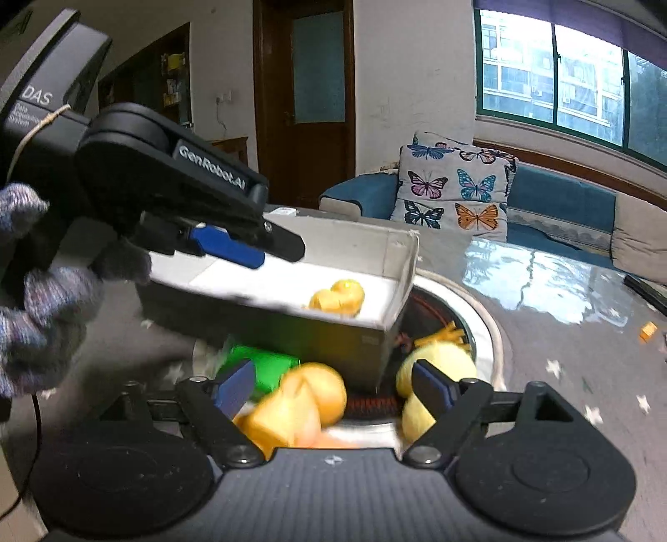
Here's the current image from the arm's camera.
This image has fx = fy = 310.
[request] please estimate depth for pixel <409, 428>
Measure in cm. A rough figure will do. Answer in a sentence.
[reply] Pixel <409, 428> is at a depth of 19 cm.
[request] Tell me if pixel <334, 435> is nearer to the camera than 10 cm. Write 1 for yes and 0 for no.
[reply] 0
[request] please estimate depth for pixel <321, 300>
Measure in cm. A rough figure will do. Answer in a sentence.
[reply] Pixel <321, 300> lies at roughly 28 cm from the camera.
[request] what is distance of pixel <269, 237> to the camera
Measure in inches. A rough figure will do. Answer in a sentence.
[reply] The z-distance from the camera to pixel <269, 237> is 6 in.
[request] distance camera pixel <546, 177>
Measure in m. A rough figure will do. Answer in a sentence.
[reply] The distance between the lens and pixel <546, 177> is 1.36 m.
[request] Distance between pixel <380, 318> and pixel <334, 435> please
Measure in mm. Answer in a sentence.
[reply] The distance separating pixel <380, 318> and pixel <334, 435> is roughly 148 mm.
